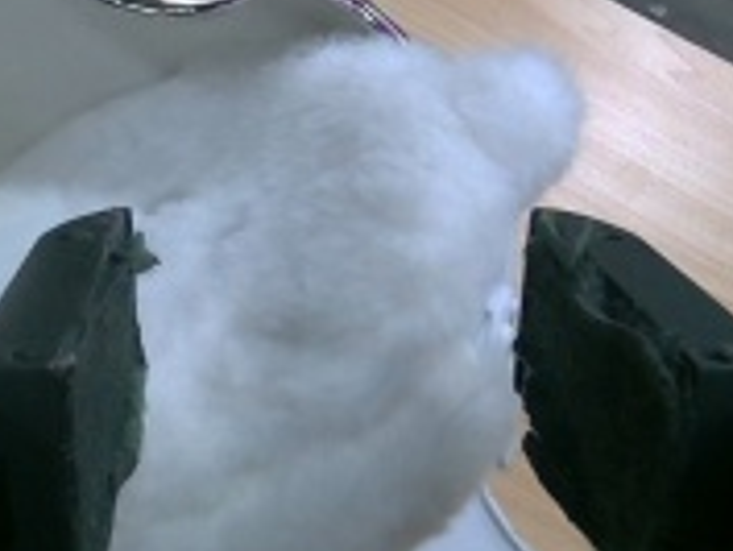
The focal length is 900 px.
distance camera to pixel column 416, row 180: 4.9in
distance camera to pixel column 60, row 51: 6.7in
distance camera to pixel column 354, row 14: 6.7in
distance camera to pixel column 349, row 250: 4.8in
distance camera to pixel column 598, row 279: 3.5in
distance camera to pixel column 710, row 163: 14.0in
